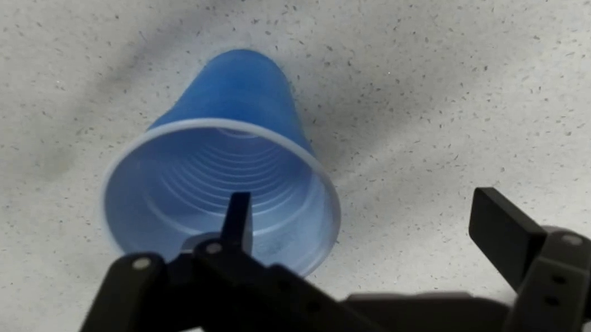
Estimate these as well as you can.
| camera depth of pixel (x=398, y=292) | 0.354 m |
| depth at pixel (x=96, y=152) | 0.271 m |
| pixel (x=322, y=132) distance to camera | 0.263 m |
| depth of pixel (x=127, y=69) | 0.238 m |
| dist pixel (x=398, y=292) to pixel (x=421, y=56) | 0.209 m |
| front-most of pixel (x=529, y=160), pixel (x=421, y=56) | pixel (x=421, y=56) |
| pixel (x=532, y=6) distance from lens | 0.219 m |
